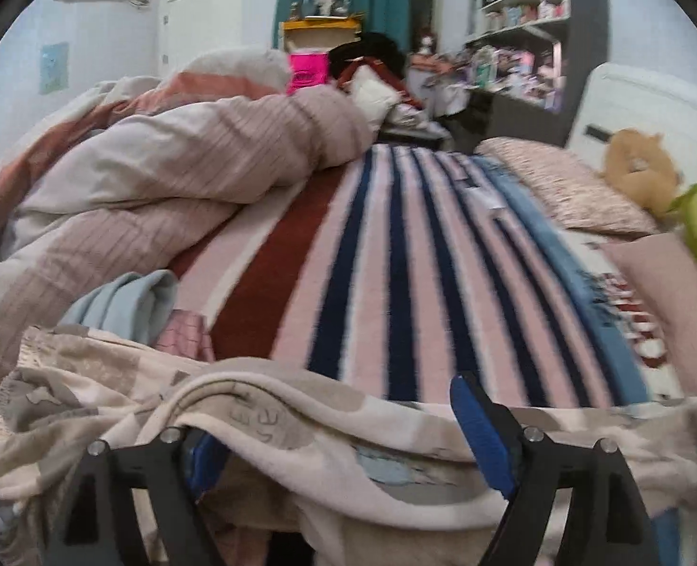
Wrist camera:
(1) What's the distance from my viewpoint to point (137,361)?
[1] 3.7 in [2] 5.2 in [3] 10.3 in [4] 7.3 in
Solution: 2
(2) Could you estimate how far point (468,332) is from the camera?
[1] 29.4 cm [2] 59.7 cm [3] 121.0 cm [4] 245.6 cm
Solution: 1
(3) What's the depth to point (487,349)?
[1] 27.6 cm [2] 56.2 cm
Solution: 1
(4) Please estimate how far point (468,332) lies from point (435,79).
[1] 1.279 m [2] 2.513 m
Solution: 2
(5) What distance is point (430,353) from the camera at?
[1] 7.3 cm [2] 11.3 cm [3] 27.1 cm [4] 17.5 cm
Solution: 3
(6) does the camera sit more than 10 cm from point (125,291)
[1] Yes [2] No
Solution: 1
